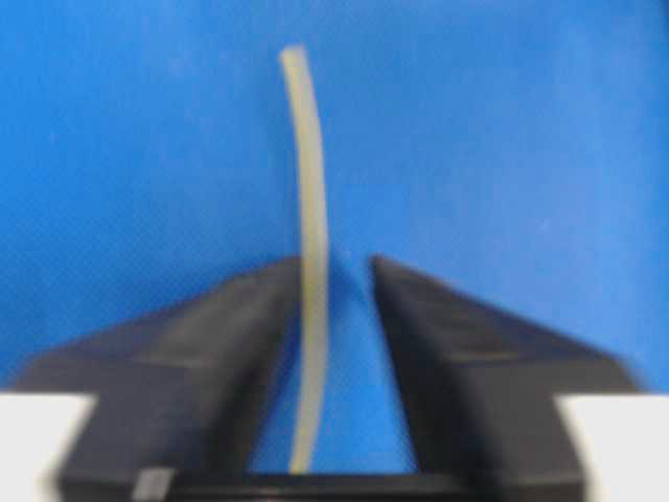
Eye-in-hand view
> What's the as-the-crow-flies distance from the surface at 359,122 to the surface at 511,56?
roughly 2 inches
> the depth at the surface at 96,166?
roughly 5 inches
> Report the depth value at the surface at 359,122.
roughly 6 inches
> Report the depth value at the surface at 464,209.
roughly 7 inches
